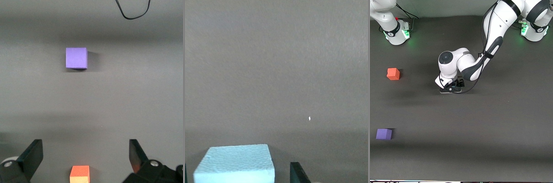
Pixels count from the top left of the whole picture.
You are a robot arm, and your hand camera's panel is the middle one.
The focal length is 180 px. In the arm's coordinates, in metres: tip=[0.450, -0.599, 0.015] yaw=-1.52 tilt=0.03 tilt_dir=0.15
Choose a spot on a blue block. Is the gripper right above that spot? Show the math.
Blue block: pixel (235, 178)
Where the gripper would land: (238, 174)
Offset right in the image ≈ 0.001 m
Offset up in the image ≈ 0.014 m (measured parallel to the ground, though from here the point appears below the landing spot)
Image right, in the arm's axes = (cos(yaw), sin(yaw)) = (cos(-1.52), sin(-1.52)) = (0.051, -0.999)
Image up, in the arm's axes = (-sin(yaw), cos(yaw)) = (0.999, 0.051)
Move = offset right × image right + offset up × image up = 0.001 × (0.051, -0.999) + 0.014 × (0.999, 0.051) = (0.014, 0.000) m
Goal = tip + move = (0.450, -0.599) + (0.014, 0.000) = (0.464, -0.599) m
Distance to move = √(0.014² + 0.000²) = 0.014 m
Lined up (within 0.02 m)? 0.014 < 0.02, so yes
